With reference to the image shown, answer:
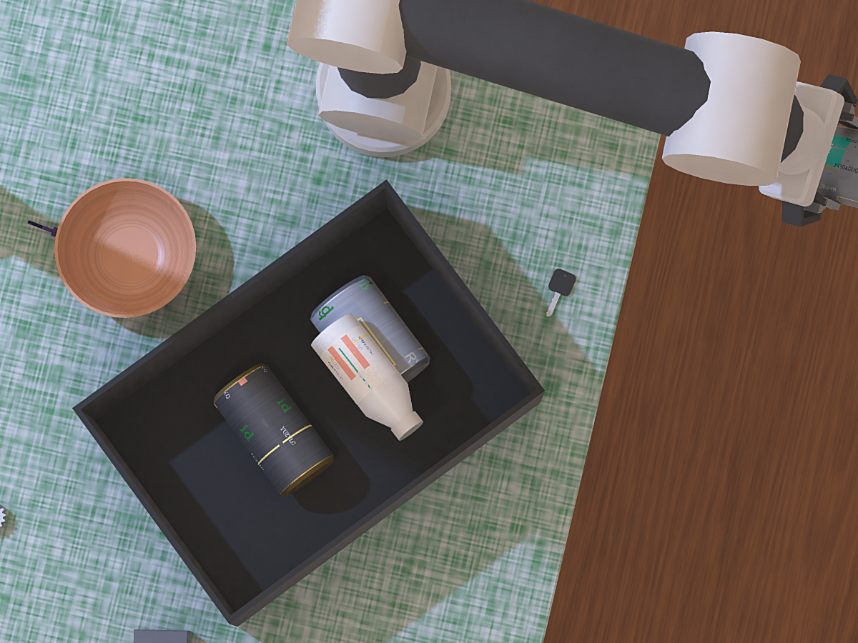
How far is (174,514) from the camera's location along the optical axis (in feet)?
9.078

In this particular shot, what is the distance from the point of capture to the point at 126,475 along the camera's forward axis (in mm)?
2655

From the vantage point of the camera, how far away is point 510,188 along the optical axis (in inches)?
110.78

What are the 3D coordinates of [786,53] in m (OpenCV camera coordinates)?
(0.321, -0.241, 2.459)

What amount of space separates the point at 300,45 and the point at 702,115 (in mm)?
364

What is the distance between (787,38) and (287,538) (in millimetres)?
1359

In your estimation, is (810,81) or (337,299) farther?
(810,81)

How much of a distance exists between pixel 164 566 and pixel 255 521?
102 millimetres

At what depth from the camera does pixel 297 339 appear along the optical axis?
2790 millimetres

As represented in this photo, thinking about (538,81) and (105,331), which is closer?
(538,81)

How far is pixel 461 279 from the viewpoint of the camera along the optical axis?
2.680 meters

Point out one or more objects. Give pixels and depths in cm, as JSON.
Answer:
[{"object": "bottle", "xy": [367, 375], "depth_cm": 266.1}, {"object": "can", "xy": [273, 429], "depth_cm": 271.2}]

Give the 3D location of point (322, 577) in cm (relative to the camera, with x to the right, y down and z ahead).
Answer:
(-10.7, 25.8, 276.2)

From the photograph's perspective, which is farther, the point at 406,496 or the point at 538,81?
the point at 406,496

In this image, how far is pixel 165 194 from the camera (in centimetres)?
276.4

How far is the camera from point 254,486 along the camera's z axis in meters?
2.771

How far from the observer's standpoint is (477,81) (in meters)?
2.829

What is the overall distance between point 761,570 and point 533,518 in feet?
3.281
